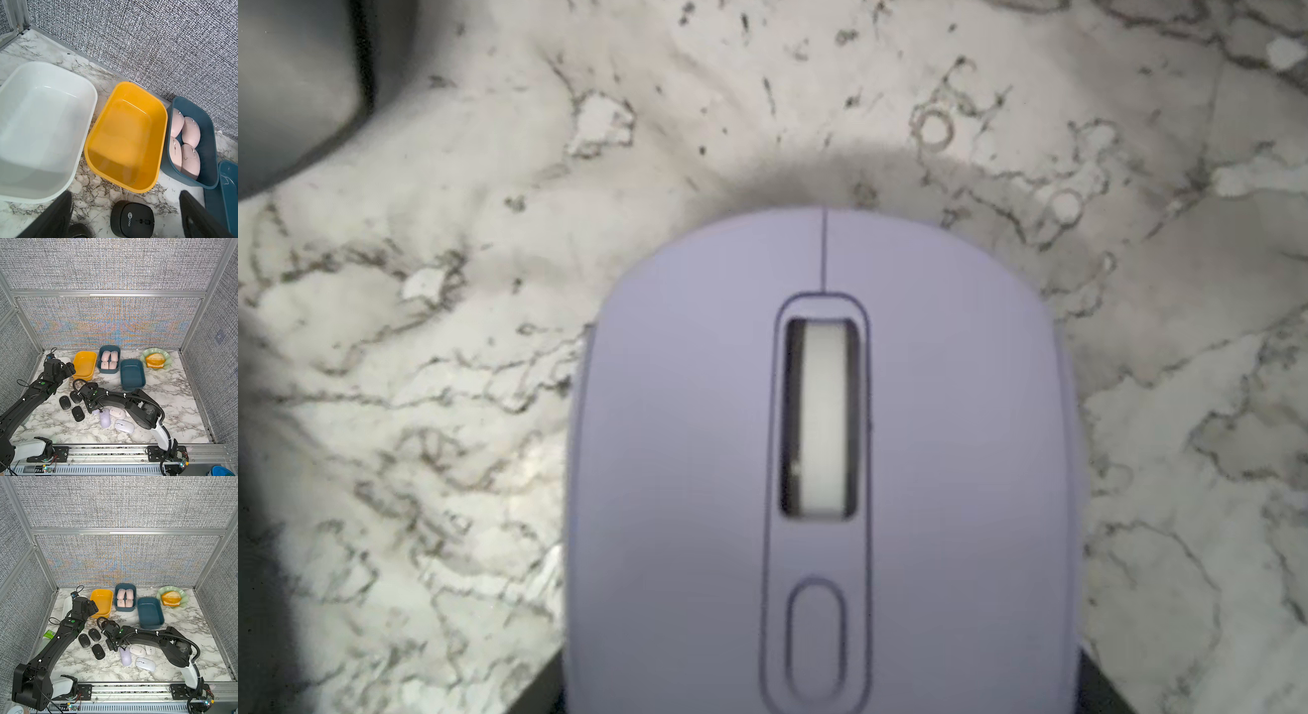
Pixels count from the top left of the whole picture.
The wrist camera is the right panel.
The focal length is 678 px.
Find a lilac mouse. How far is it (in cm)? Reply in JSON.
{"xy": [822, 515], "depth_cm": 6.9}
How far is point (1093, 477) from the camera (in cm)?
9.6
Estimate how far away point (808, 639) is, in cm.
6.7
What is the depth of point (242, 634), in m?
0.092
